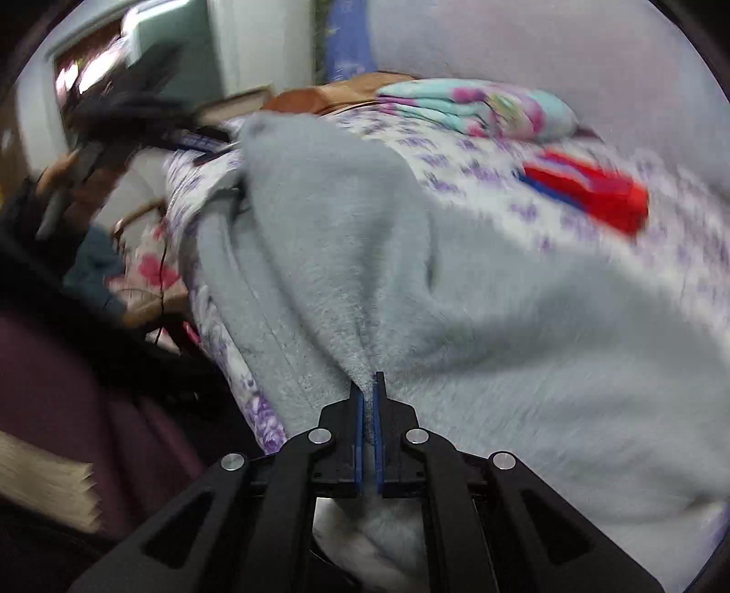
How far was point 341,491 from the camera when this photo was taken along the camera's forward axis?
0.222ft

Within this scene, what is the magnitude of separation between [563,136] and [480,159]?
460 millimetres

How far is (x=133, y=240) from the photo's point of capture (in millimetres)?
615

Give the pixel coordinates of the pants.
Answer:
(365, 255)

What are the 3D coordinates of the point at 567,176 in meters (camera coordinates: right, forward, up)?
(0.303, 0.305, 0.202)

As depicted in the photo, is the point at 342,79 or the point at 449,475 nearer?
the point at 449,475

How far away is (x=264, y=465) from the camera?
0.07 metres

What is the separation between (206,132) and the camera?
18.2 cm

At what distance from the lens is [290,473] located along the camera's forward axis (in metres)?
0.06

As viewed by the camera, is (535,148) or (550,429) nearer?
(550,429)

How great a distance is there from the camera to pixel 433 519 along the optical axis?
0.165 feet

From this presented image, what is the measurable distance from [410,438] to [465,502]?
0.096ft

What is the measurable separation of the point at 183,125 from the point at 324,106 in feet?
2.11

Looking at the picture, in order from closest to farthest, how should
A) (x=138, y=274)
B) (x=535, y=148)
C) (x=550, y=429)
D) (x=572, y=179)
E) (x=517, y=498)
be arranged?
1. (x=517, y=498)
2. (x=550, y=429)
3. (x=572, y=179)
4. (x=535, y=148)
5. (x=138, y=274)

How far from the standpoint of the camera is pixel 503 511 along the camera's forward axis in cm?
5.1

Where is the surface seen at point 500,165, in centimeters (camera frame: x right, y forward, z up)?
(21.9, 37.6, 23.7)

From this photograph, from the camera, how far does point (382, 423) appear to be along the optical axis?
0.09m
